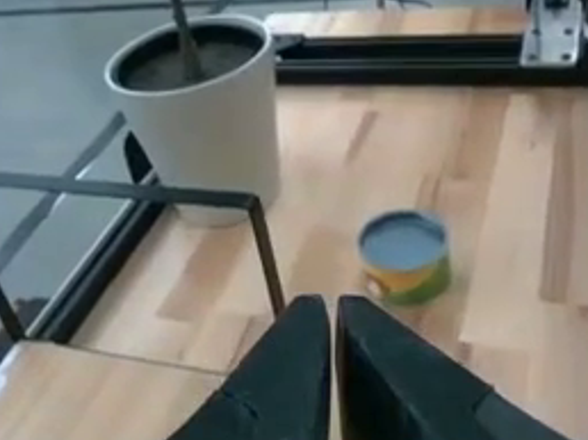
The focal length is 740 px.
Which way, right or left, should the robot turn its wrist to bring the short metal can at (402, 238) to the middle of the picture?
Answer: Right.
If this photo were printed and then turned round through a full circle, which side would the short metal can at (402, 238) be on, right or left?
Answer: Right.
